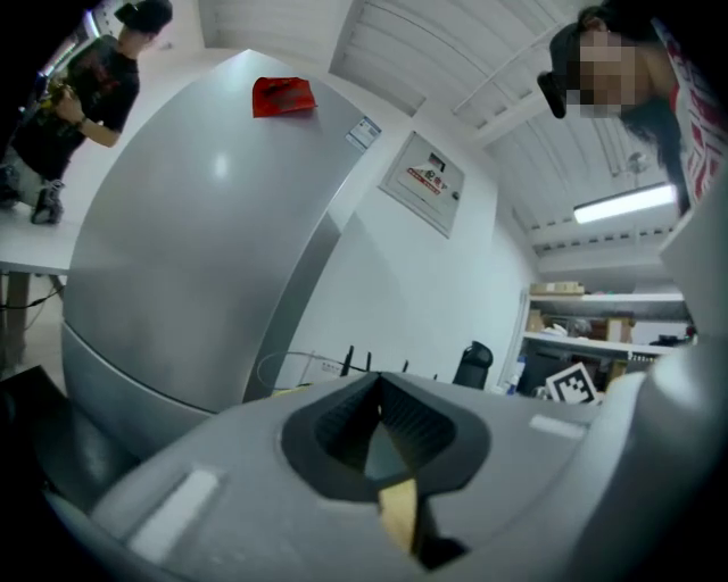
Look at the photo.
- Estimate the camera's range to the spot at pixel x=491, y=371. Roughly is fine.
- 133 centimetres
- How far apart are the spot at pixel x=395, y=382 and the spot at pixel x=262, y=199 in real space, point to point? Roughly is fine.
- 35 centimetres
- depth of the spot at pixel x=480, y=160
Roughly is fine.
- 103 centimetres
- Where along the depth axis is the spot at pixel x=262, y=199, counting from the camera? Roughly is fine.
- 26 centimetres
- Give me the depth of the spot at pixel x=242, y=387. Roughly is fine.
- 26 centimetres
